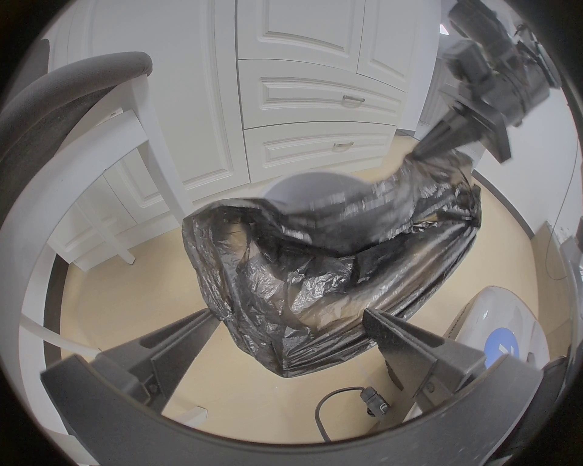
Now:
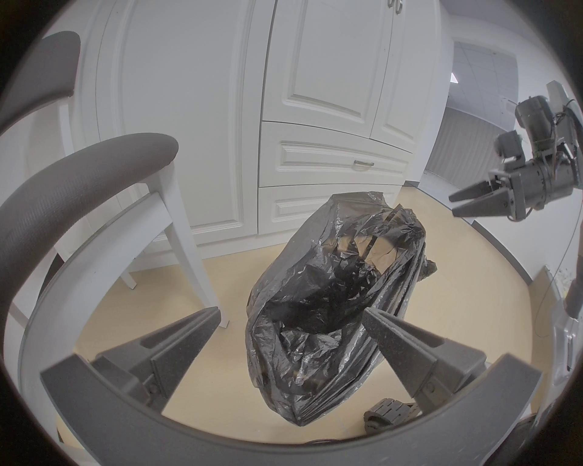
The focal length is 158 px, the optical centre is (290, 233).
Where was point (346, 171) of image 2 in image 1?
[335, 108]
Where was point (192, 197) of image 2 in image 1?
[175, 151]
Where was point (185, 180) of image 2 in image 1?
[165, 134]
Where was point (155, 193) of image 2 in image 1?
[129, 110]
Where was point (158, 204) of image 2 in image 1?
[132, 120]
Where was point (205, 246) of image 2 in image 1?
[198, 204]
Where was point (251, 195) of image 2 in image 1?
[237, 139]
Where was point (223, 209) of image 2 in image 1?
[209, 158]
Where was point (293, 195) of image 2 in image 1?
[282, 135]
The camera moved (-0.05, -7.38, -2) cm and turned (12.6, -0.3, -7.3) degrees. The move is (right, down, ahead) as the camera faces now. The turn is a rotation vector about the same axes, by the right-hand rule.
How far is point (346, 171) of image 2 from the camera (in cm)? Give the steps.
In image 1: (335, 108)
Lens distortion: too large to triangulate
Depth by eye ≈ 53.9 cm
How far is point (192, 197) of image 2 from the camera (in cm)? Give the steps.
In image 1: (175, 151)
Lens distortion: too large to triangulate
Depth by eye ≈ 38.0 cm
